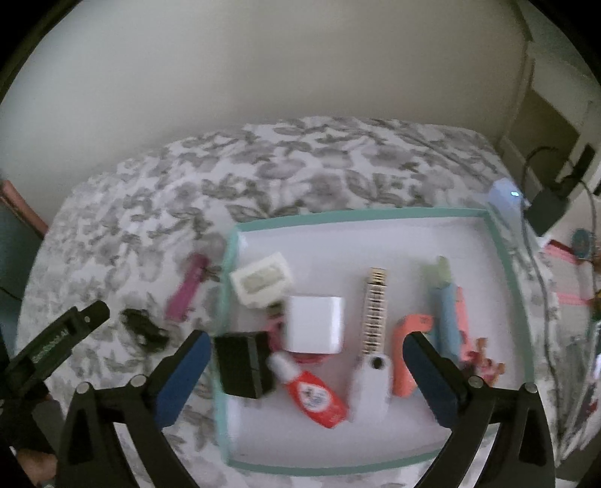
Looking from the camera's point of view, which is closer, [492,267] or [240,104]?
[492,267]

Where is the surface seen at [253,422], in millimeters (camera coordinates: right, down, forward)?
(-45, 141, 168)

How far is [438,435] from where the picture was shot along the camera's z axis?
13.8 cm

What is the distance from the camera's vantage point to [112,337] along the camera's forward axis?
22.1 centimetres

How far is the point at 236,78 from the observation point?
0.33 m

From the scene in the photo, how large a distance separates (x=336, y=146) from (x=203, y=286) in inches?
10.69

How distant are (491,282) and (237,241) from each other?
28.3 cm

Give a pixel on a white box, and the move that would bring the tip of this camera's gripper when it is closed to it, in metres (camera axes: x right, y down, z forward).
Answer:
(316, 325), offset (0.007, 0.006, 0.030)

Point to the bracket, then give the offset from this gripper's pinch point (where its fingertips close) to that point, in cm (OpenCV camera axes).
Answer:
[145, 330], offset (-16.9, 3.4, 6.5)

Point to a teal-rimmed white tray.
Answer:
(507, 263)

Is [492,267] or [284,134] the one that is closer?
[492,267]

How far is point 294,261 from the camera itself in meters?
0.23

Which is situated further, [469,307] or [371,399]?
[469,307]

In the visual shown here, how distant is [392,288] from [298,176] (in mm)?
188

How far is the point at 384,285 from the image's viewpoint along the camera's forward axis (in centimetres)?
19.2

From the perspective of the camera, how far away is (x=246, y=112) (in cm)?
39.8

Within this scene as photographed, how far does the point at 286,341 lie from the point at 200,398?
0.391ft

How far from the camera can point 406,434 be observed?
0.15m

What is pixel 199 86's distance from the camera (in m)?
0.33

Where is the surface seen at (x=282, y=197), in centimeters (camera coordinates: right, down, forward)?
(-2.7, -8.3, 27.8)
